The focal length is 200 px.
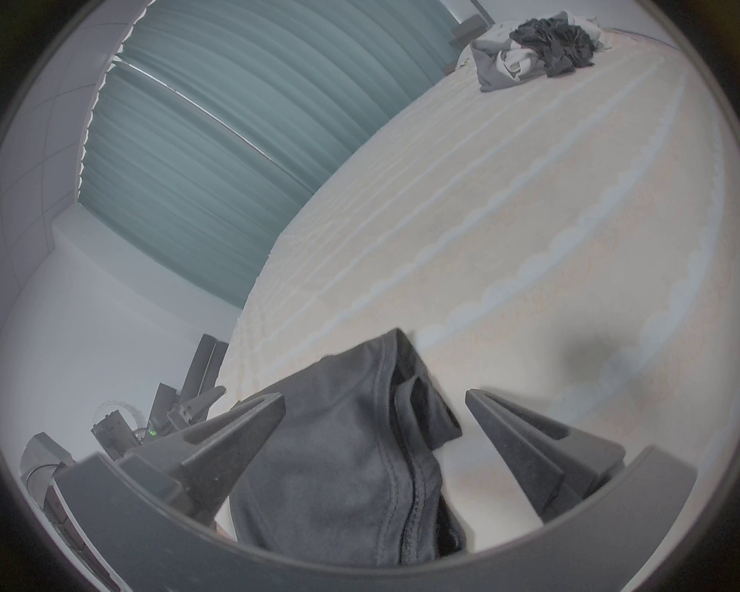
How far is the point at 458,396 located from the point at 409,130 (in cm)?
65.0

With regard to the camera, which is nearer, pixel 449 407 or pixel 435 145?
pixel 449 407

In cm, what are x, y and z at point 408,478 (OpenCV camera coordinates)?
(2.1, 9.7, 8.3)

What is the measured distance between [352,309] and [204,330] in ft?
7.413

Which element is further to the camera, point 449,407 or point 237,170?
point 237,170

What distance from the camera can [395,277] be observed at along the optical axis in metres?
0.195

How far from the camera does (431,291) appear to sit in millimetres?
155

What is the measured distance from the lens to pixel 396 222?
0.810 feet

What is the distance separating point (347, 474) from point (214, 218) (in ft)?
6.547

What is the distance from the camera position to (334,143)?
1.184 meters

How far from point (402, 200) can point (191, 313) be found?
2355mm

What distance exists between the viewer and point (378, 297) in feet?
0.650

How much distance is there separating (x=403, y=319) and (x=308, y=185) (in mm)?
1566

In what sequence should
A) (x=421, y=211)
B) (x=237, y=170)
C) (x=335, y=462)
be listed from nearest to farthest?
(x=335, y=462), (x=421, y=211), (x=237, y=170)

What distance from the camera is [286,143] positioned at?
1.130 metres

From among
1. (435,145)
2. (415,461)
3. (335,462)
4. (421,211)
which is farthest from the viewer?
(435,145)

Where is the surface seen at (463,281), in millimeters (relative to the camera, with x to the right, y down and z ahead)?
(69, -11, 138)

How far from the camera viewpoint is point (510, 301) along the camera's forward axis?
10.6 centimetres

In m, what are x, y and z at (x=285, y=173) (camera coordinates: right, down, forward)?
(-0.626, -0.915, 1.274)

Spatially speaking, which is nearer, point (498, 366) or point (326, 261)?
point (498, 366)

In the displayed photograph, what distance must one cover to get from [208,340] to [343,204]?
2.116 metres

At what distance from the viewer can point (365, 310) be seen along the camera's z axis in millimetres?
202

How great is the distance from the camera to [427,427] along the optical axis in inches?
3.79
